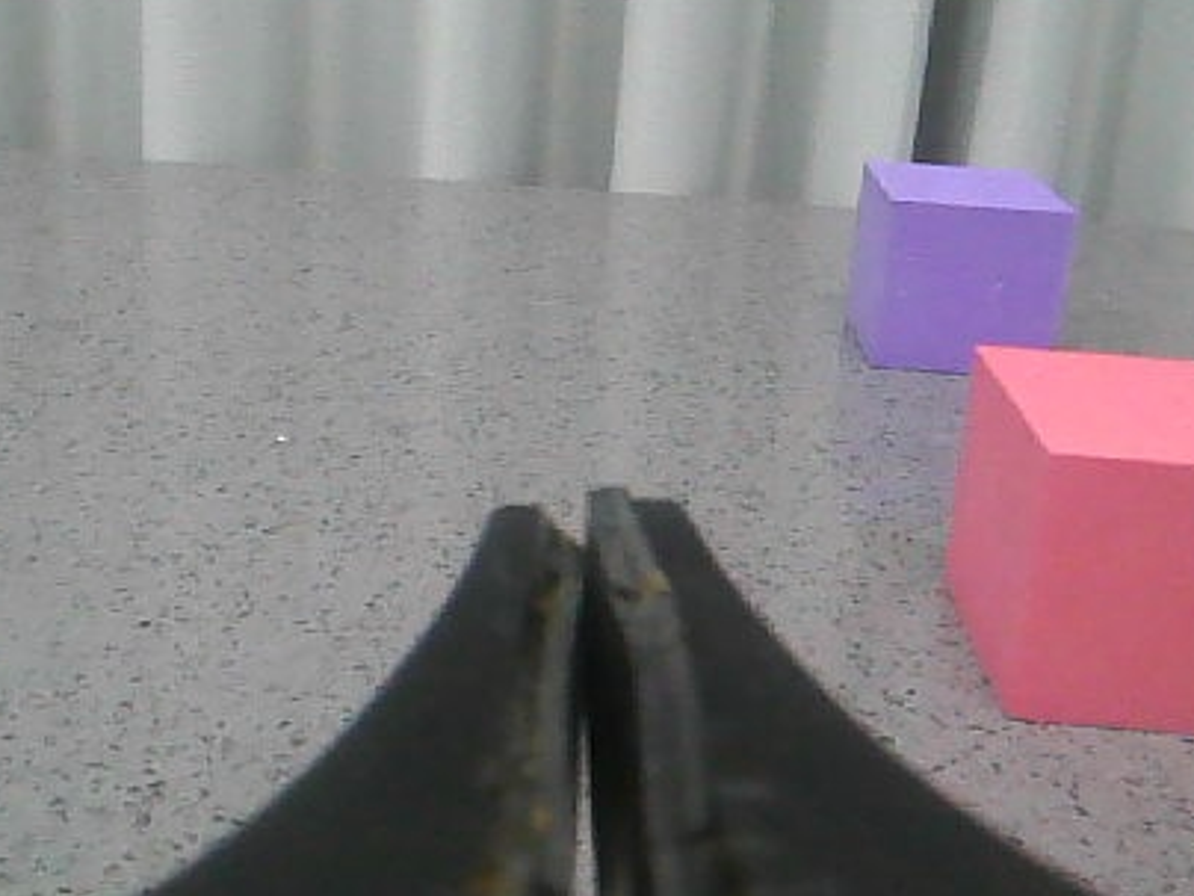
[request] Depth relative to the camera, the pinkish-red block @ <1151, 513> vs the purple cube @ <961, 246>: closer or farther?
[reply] Closer
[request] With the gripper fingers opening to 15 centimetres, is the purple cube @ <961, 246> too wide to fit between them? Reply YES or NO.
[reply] NO
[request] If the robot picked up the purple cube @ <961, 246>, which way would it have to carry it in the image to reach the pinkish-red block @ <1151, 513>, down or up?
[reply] Down
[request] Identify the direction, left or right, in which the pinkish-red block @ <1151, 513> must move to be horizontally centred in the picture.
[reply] Left
